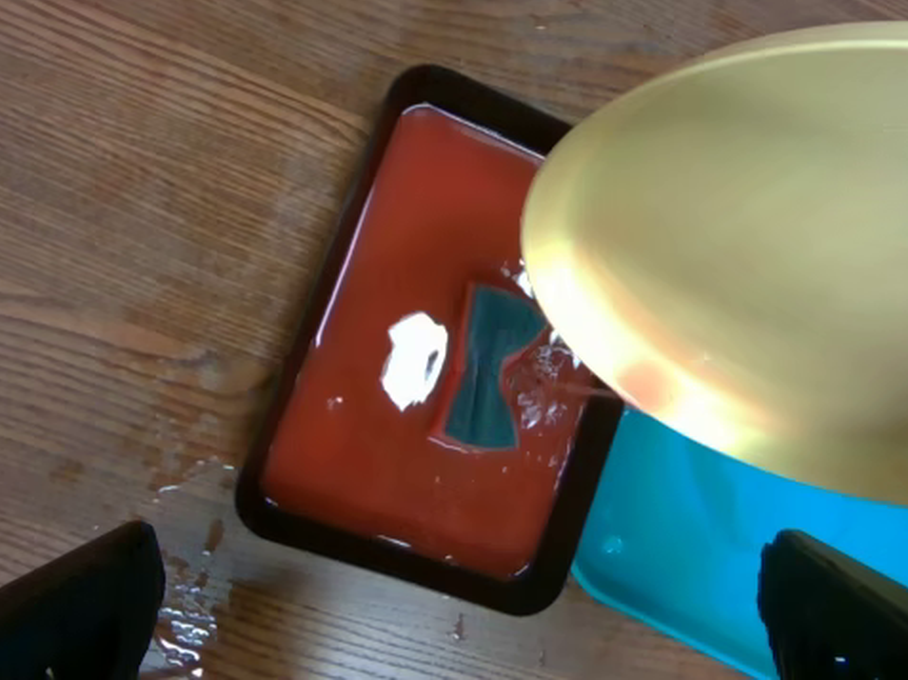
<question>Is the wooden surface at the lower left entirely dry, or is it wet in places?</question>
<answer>Wet in places</answer>
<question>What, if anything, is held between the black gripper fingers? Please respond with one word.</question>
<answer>Nothing</answer>
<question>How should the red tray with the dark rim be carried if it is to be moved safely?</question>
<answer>Level and slowly, to avoid spilling</answer>
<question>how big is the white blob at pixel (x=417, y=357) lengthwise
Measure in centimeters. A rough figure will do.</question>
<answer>6 cm</answer>
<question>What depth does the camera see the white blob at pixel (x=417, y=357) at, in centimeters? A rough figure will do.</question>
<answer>36 cm</answer>
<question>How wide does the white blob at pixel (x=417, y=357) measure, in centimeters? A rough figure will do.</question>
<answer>3 cm</answer>
